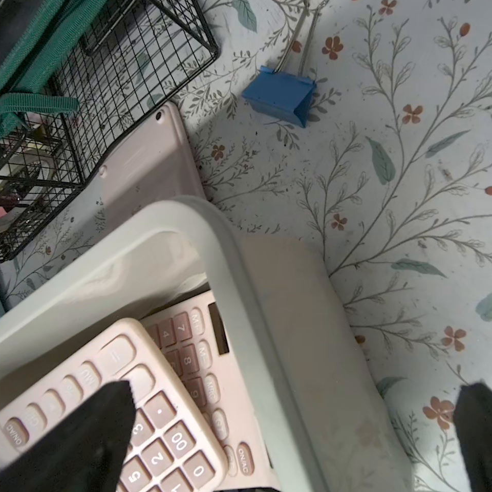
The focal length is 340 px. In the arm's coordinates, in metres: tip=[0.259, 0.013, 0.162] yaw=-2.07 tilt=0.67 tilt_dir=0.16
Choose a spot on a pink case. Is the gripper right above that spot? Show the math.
Pink case: pixel (145, 158)
Where the gripper would land: (398, 294)
Gap right in the picture ≈ -0.235 m
Gap up in the picture ≈ 0.102 m
Picture right, in the arm's axes = (cos(yaw), sin(yaw)) = (cos(-2.07), sin(-2.07)) = (-0.479, -0.878)
Picture up, in the arm's axes = (-sin(yaw), cos(yaw)) = (0.878, -0.479)
Move = gap right × picture right + gap up × picture up = -0.235 × (-0.479, -0.878) + 0.102 × (0.878, -0.479) = (0.202, 0.157) m
New position = tip + move = (0.259, 0.013) + (0.202, 0.157) = (0.461, 0.170) m
Length of the move = √(0.202² + 0.157²) = 0.256 m
Lined up (within 0.02 m)? 0.256 ≥ 0.02, so no
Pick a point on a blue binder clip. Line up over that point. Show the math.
Blue binder clip: pixel (280, 94)
Where the gripper would land: (398, 294)
Gap right in the picture ≈ -0.083 m
Gap up in the picture ≈ 0.136 m
Picture right, in the arm's axes = (cos(yaw), sin(yaw)) = (cos(-2.07), sin(-2.07)) = (-0.479, -0.878)
Picture up, in the arm's axes = (-sin(yaw), cos(yaw)) = (0.878, -0.479)
Move = gap right × picture right + gap up × picture up = -0.083 × (-0.479, -0.878) + 0.136 × (0.878, -0.479) = (0.159, 0.008) m
New position = tip + move = (0.259, 0.013) + (0.159, 0.008) = (0.418, 0.021) m
Length of the move = √(0.159² + 0.008²) = 0.159 m
Already lined up (within 0.02 m)? 0.159 ≥ 0.02, so no
